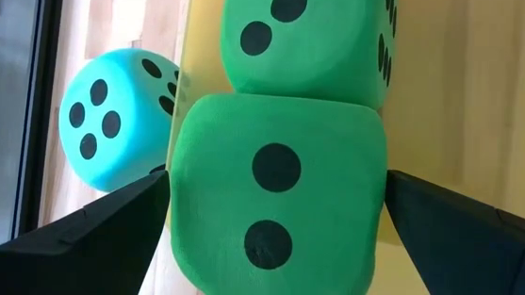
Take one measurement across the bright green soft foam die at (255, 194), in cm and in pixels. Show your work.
Actual span ≈ 7.2 cm
Edge pixels: (172, 194), (383, 194)
Span in pixels = 383 − 172 = 211 px
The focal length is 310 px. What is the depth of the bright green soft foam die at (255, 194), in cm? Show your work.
Depth = focal length × actual span ÷ span in pixels = 310 × 7.2 ÷ 211 = 10.6 cm
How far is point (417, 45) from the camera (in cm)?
18.6
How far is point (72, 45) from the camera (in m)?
0.35
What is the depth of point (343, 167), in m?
0.10
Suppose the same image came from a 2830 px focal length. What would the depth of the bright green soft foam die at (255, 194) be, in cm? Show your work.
Depth = focal length × actual span ÷ span in pixels = 2830 × 7.2 ÷ 211 = 96.6 cm
